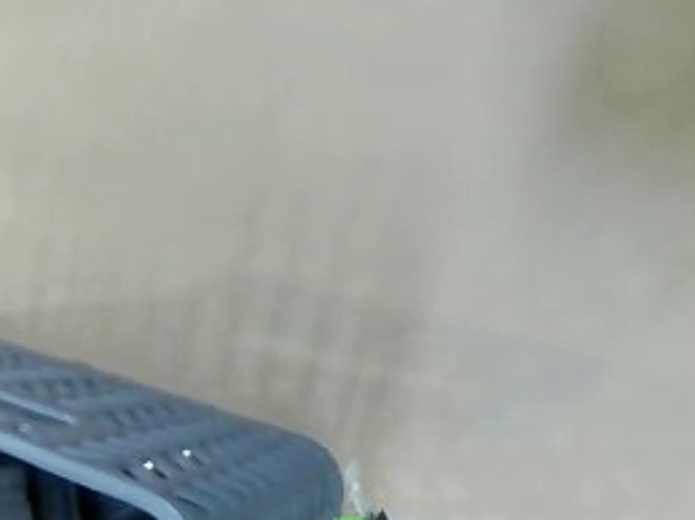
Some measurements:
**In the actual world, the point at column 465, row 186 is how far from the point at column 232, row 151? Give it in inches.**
3.4 in

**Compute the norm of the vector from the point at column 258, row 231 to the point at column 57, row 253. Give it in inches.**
3.4 in

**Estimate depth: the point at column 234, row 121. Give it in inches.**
13.6 in

